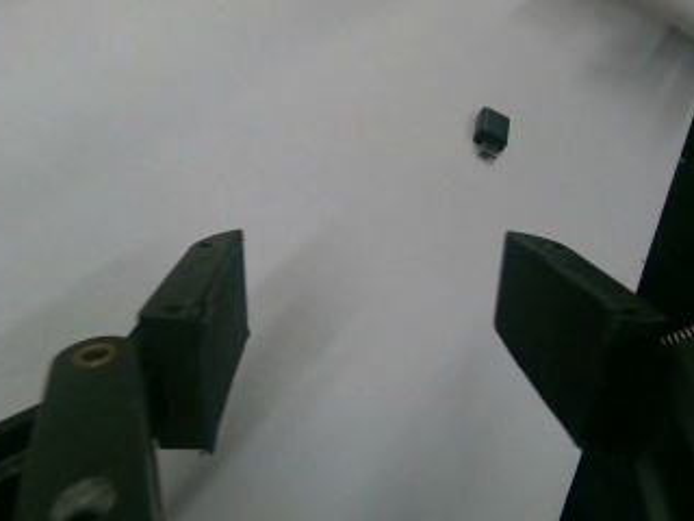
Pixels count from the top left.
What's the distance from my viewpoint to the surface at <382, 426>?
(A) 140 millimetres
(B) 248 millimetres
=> A
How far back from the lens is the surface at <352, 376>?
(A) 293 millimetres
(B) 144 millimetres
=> B
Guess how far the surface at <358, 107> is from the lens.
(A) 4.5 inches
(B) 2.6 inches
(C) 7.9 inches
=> C
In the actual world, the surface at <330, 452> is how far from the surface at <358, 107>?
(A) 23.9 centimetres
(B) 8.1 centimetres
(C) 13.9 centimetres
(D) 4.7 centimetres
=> C
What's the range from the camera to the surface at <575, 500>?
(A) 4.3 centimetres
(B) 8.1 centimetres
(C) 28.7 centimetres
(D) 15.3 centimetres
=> D
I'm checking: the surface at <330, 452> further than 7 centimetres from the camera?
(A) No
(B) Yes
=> B
